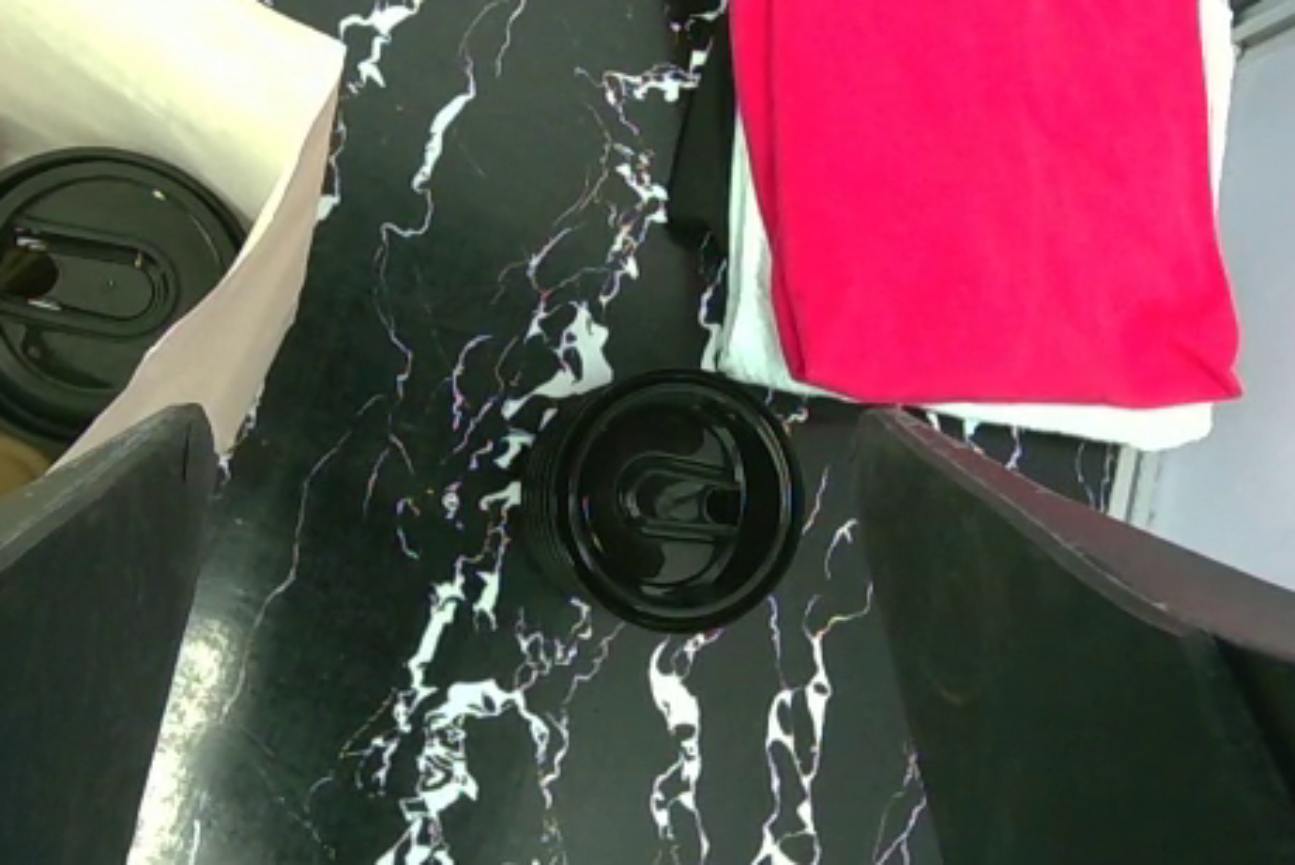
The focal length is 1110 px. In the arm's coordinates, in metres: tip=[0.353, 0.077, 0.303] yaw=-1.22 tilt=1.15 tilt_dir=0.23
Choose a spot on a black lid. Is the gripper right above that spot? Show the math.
Black lid: pixel (77, 252)
Where the gripper would land: (352, 536)
Gap right in the picture ≈ -0.086 m
Gap up in the picture ≈ 0.070 m
Picture right, in the arm's axes = (cos(yaw), sin(yaw)) = (cos(-1.22), sin(-1.22)) = (0.344, -0.939)
Picture up, in the arm's axes = (-sin(yaw), cos(yaw)) = (0.939, 0.344)
Move = gap right × picture right + gap up × picture up = -0.086 × (0.344, -0.939) + 0.070 × (0.939, 0.344) = (0.036, 0.105) m
Goal = tip + move = (0.353, 0.077) + (0.036, 0.105) = (0.389, 0.182) m
Distance to move = √(0.036² + 0.105²) = 0.111 m
Lined up (within 0.02 m)? 0.111 ≥ 0.02, so no
